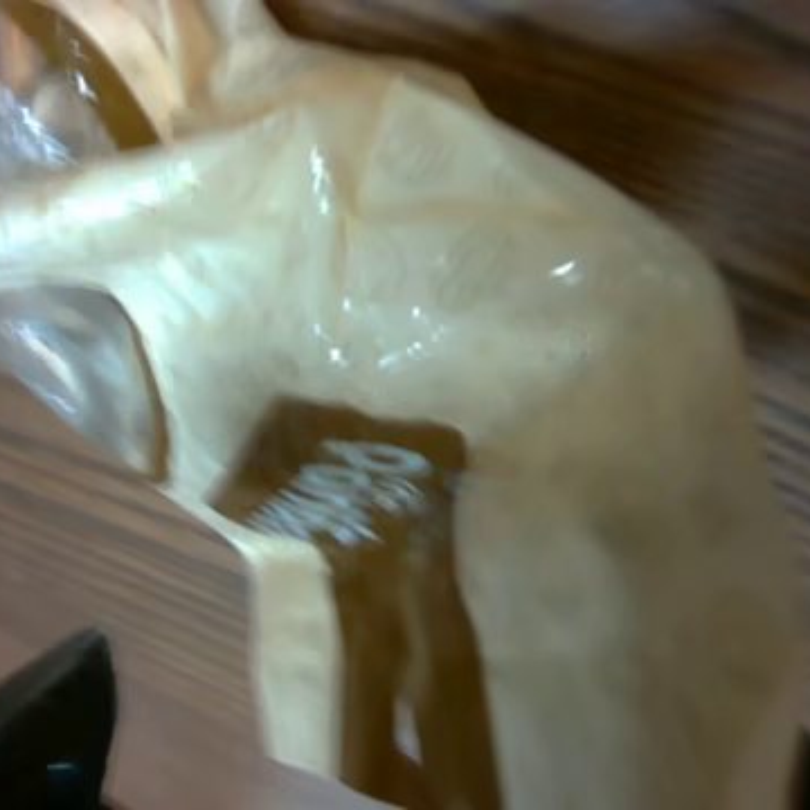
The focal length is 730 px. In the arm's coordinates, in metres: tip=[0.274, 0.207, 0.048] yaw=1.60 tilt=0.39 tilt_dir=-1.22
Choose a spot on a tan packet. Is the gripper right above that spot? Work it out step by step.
Tan packet: at (439, 239)
Where the gripper would land: (476, 436)
Error right in the picture ~ 0.000 m
Error up in the picture ~ 0.051 m
Picture right, in the arm's axes = (cos(yaw), sin(yaw)) = (cos(1.60), sin(1.60)) = (-0.029, 1.000)
Picture up, in the arm's axes = (-sin(yaw), cos(yaw)) = (-1.000, -0.029)
Move = error right * picture right + error up * picture up = 0.000 * (-0.029, 1.000) + 0.051 * (-1.000, -0.029) = (-0.051, -0.001) m
Goal = tip + move = (0.274, 0.207) + (-0.051, -0.001) = (0.223, 0.206) m
Distance to move = sqrt((-0.051)**2 + (-0.001)**2) = 0.051 m
Lined up (within 0.02 m)? 0.051 >= 0.02, so no
